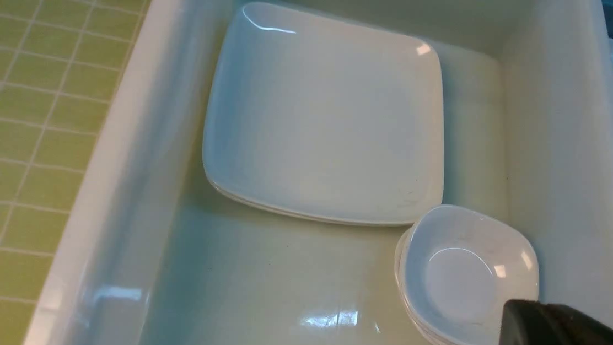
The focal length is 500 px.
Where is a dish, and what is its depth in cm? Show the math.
Pixel: (324, 130)
Edge pixels: (211, 93), (443, 148)
Size in the image = √((443 − 211)² + (148 − 93)²) = 238 px
True size ≈ 24.1 cm
Depth = focal length × true size / size in the image = 500 × 24.1 / 238 = 50.6 cm
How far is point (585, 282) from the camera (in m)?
0.399
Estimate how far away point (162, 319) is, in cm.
40.5
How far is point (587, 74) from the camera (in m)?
0.454
